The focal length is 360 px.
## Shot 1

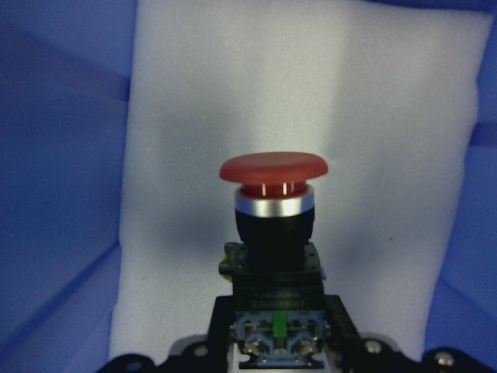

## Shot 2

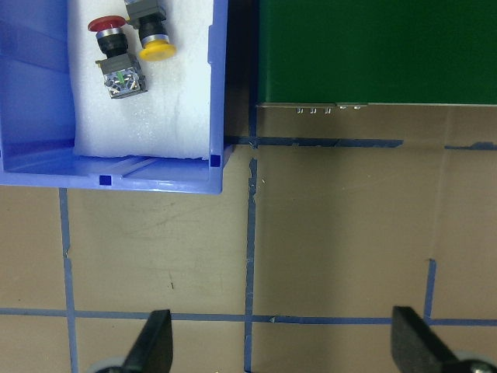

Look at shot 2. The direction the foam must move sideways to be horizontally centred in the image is right.
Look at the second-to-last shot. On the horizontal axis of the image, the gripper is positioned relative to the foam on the left.
